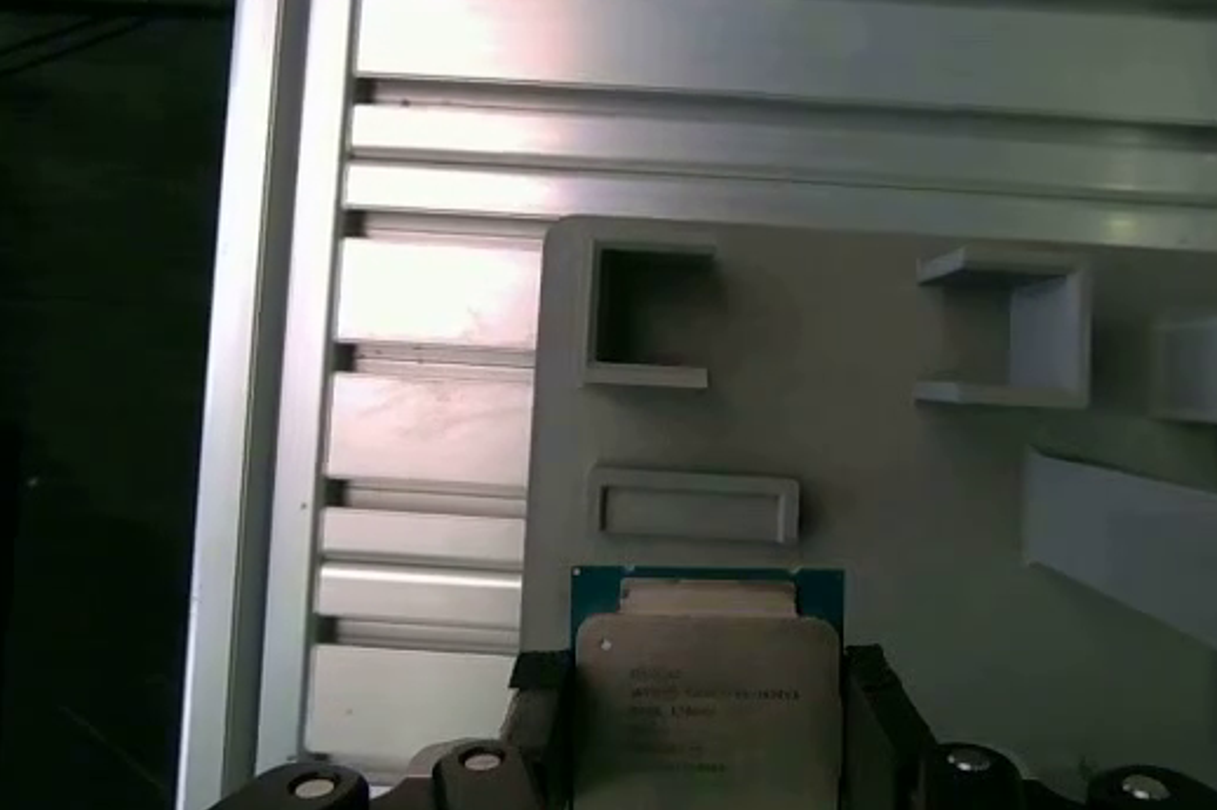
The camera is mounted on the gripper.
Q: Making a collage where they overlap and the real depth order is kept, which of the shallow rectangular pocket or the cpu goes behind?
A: the shallow rectangular pocket
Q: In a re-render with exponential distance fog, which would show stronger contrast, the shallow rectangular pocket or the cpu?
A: the cpu
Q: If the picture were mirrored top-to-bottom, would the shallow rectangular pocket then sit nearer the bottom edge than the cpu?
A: yes
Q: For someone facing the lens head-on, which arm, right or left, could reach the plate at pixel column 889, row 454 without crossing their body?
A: left
